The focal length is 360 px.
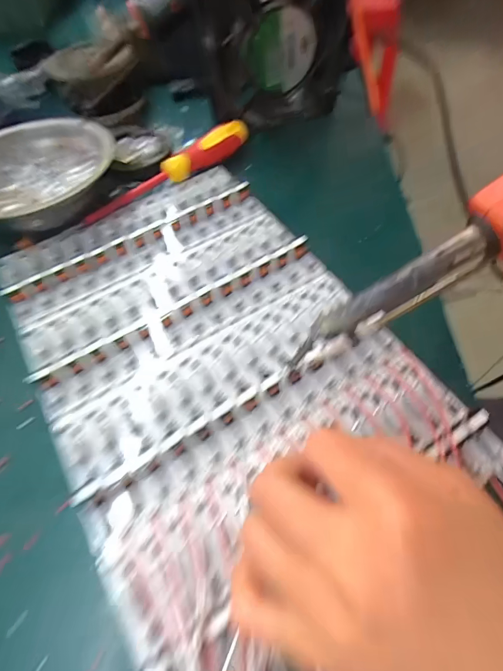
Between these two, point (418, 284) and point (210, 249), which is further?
point (210, 249)

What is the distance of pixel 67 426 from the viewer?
20.3 centimetres

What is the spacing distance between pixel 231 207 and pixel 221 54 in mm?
154

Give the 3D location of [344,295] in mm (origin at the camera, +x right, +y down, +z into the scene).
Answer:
(59, -26, 234)

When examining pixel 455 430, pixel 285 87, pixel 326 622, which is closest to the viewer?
pixel 326 622

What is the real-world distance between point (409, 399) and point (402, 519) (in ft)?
0.36

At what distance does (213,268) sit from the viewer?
254 mm

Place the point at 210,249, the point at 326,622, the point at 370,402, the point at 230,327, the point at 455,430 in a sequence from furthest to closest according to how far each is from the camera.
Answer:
the point at 210,249 → the point at 230,327 → the point at 370,402 → the point at 455,430 → the point at 326,622

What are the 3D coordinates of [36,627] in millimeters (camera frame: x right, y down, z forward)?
(-94, 128, 159)

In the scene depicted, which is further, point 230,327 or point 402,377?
point 230,327

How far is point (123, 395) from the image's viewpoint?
0.698ft

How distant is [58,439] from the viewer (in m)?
0.20

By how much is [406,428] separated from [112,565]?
0.523 feet

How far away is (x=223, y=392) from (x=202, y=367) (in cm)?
2.1

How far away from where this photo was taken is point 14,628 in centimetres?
15.8

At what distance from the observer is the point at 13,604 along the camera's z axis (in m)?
0.16

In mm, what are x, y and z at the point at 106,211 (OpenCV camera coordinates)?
(-118, -101, 296)

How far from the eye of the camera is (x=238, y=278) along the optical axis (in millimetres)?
242

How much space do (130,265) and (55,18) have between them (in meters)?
0.72

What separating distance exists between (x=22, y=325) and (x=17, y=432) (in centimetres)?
7.5

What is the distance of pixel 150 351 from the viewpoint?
0.744 ft

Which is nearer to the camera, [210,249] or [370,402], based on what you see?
[370,402]

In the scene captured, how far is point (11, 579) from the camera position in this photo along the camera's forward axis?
168 mm
